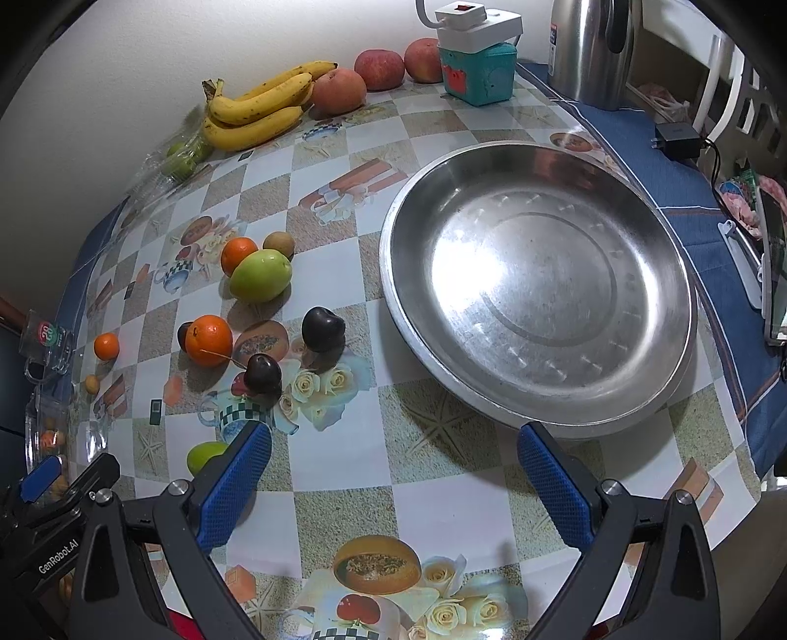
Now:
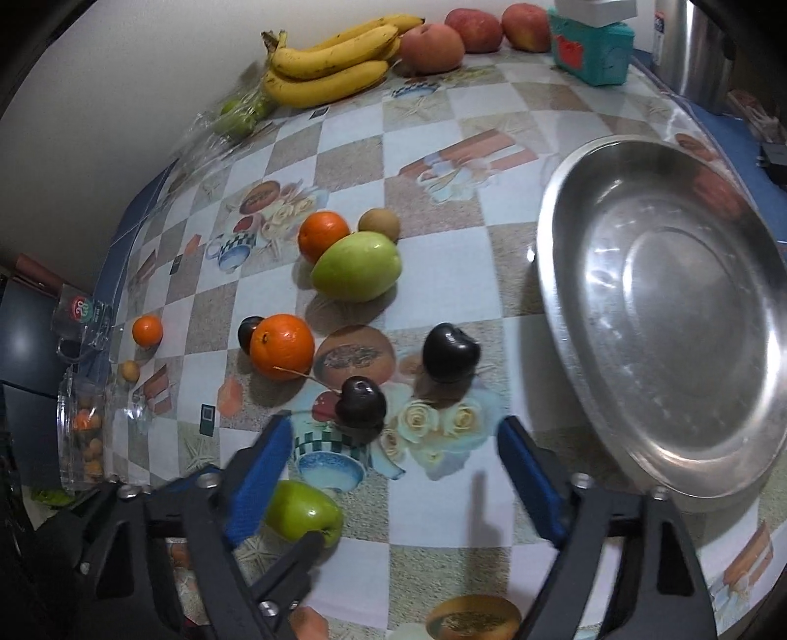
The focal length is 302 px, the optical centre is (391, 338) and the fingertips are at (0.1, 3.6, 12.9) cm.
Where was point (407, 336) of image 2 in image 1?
[297, 324]
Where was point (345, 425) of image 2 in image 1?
[253, 395]
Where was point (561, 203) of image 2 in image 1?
[404, 211]
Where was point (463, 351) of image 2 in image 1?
[329, 324]
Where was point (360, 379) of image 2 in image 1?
[260, 355]
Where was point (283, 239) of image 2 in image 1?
[213, 263]
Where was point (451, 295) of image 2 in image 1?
[329, 290]
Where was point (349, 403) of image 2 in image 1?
[251, 373]
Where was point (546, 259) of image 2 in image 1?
[385, 252]
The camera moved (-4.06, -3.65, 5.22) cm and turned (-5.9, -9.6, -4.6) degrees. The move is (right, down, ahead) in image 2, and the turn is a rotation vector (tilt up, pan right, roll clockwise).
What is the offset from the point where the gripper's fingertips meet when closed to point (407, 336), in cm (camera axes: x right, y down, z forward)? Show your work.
In image 1: (297, 324)
Lens distortion: too large to triangulate
Depth: about 17.2 cm
Right of the camera = (x - centre x) * depth / focal length = (407 - 391) * 17.2 / 302 = 0.9 cm
Down from the camera = (y - centre y) * depth / focal length = (336 - 338) * 17.2 / 302 = -0.1 cm
Offset = (right, down, depth) - fingertips = (0.9, -0.1, 17.2) - (0.1, 3.6, 12.9) = (0.8, -3.7, 4.3) cm
Is that point where the fingertips would close? no
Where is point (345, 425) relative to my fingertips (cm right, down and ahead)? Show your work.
In image 1: (253, 395)
Lens distortion: small
Corrected for the turn = (253, 395) rotated by (5.9, 9.6, 4.6) degrees = (309, 352)
Shift in y = 352 - 425 = -73 px
Pixels from centre = 352 - 338 = 14 px
Depth = (focal length * move down - pixels from centre * move ahead) / shift = (302 * (-3.65) - 14 * 5.22) / (-73) = (-1102.3 - 73.08) / (-73) = -1175.38 / (-73) = 16.1 cm
Right of the camera: about -2.6 cm
Down from the camera: about 4.8 cm
Offset = (right, down, depth) - fingertips = (-2.6, 4.8, 16.1) - (0.1, 3.6, 12.9) = (-2.7, 1.2, 3.2) cm
Is that point where the fingertips would close? no
